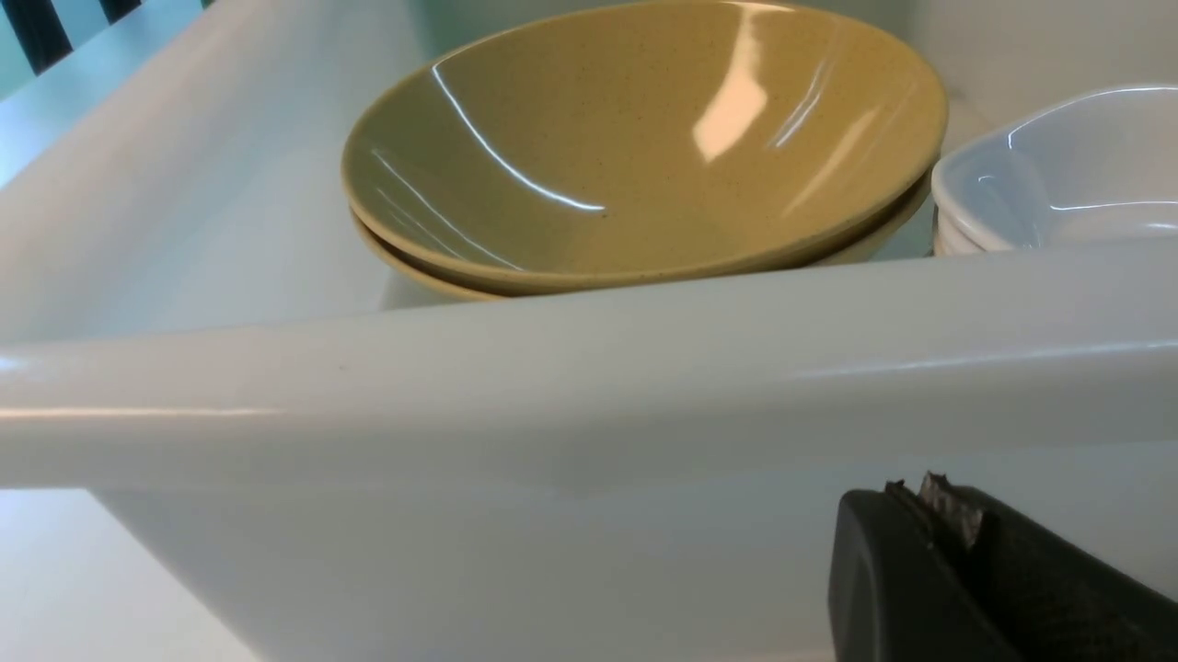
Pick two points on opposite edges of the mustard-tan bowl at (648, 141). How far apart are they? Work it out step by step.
Real span: about 20.4 cm
Edges: (342, 174), (946, 111)
Span in pixels = sqrt((946 - 342)^2 + (174 - 111)^2) = 607 px
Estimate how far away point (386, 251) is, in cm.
27.1
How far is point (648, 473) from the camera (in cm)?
12.8
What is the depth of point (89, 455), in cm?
13.3
